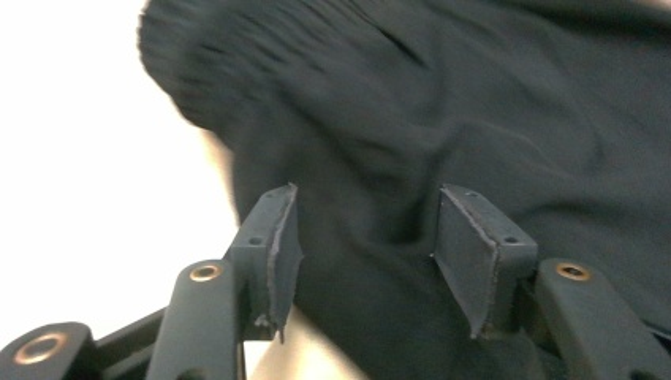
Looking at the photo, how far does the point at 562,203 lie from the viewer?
151 millimetres

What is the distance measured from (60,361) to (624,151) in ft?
0.747

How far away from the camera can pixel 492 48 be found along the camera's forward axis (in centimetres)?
19.4

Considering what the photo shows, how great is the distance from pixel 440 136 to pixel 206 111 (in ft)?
0.350

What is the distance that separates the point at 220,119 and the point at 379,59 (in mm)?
90

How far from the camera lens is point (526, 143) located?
0.169m

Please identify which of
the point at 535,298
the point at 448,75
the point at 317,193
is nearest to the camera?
the point at 535,298

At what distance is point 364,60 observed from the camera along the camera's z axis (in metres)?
0.178

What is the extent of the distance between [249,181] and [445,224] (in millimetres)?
76

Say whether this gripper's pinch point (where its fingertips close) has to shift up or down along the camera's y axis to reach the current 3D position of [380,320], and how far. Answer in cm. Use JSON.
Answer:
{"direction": "down", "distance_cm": 3.2}

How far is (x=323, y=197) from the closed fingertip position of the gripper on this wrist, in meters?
0.025

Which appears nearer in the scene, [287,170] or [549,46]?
[287,170]

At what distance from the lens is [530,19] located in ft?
0.666

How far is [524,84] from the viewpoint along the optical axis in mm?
186

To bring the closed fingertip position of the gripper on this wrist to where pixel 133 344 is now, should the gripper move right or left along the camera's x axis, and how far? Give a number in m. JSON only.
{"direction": "left", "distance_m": 0.045}

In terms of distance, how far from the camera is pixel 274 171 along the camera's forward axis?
0.134 m

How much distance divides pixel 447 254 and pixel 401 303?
2.5cm

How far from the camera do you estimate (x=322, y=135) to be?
14.8 cm

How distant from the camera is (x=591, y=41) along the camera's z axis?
0.200 m

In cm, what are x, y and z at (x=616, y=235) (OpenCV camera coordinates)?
(12.4, 2.0, 15.0)

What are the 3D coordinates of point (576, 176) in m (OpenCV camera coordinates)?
(0.115, -0.007, 0.163)

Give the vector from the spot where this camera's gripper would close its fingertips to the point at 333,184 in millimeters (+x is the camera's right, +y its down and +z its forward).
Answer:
(-11, -10, 23)

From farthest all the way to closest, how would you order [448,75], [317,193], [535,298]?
[448,75] > [317,193] > [535,298]

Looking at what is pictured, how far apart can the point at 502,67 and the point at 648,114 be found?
8.1 cm

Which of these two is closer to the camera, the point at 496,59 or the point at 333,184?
the point at 333,184

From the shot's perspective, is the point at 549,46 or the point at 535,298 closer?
the point at 535,298

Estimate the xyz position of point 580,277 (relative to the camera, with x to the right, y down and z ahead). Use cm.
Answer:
(4.5, 1.6, 6.3)
